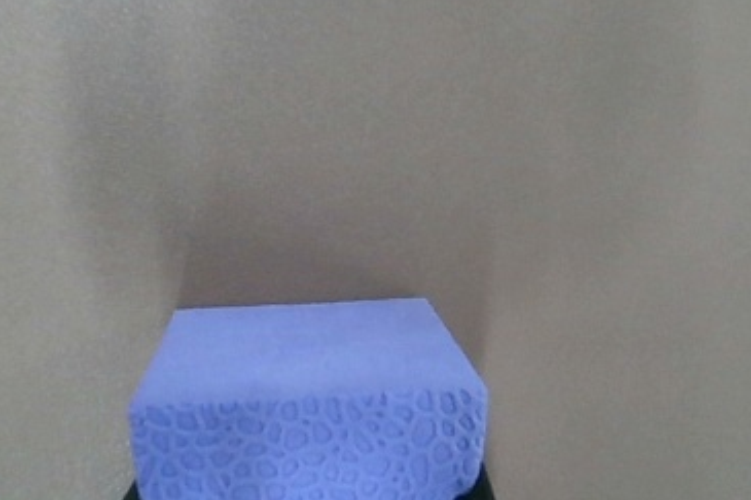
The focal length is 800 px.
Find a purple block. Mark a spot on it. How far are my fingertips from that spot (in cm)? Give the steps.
Where the fingertips would meet: at (312, 498), depth: about 16.4 cm
Purple block: at (307, 437), depth: about 12.9 cm
Forward = object depth - fingertip depth = 12.9 - 16.4 = -3.5 cm
Right of the fingertips: about 0.2 cm
Down from the fingertips: about -2.3 cm
Total distance = sqrt(forward^2 + right^2 + down^2) = sqrt((-3.5)^2 + 0.2^2 + (-2.3)^2) = 4.2 cm
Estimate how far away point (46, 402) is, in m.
0.186
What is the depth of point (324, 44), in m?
0.183
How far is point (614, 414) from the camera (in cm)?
20.4
